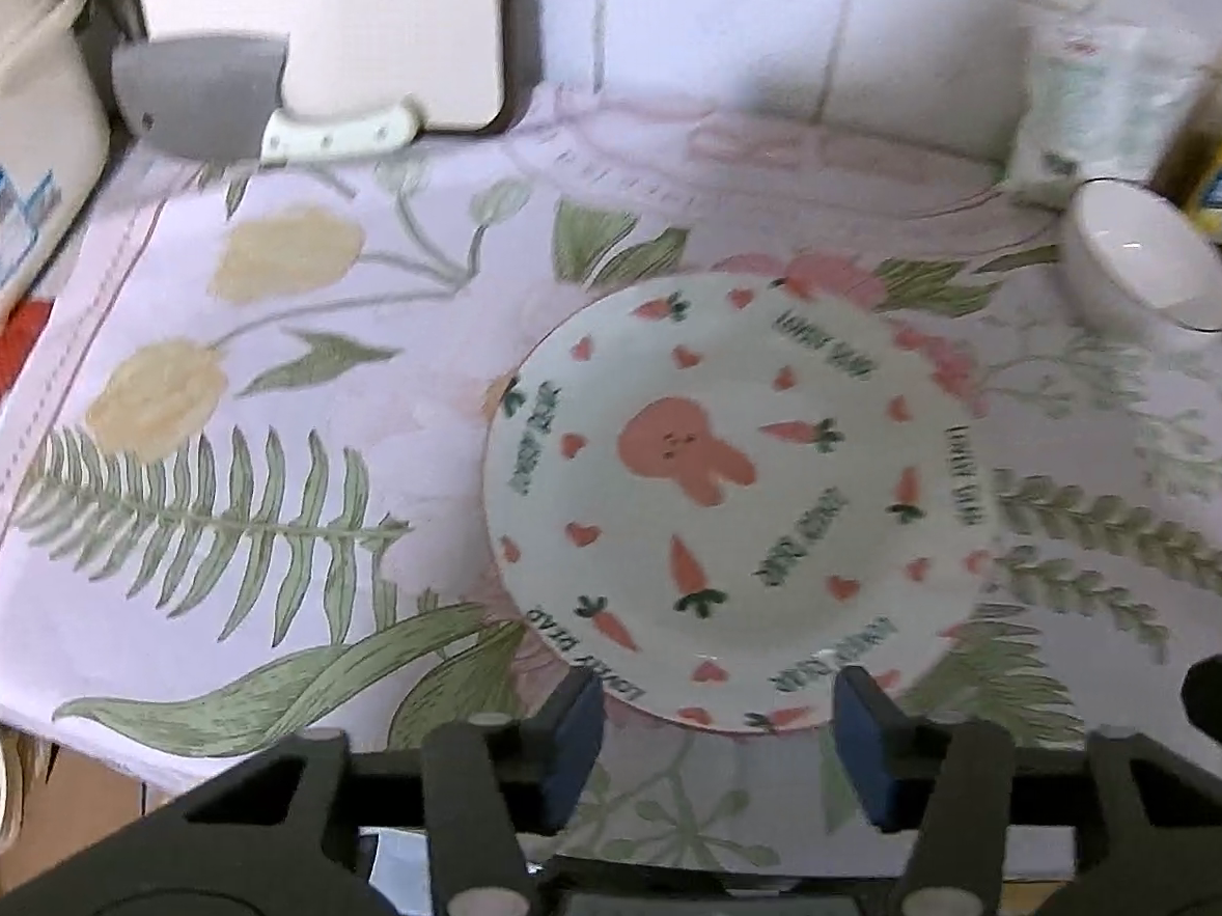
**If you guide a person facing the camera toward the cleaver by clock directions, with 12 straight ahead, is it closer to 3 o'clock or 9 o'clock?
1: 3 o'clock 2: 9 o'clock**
1

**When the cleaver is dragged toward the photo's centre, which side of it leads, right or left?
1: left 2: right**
2

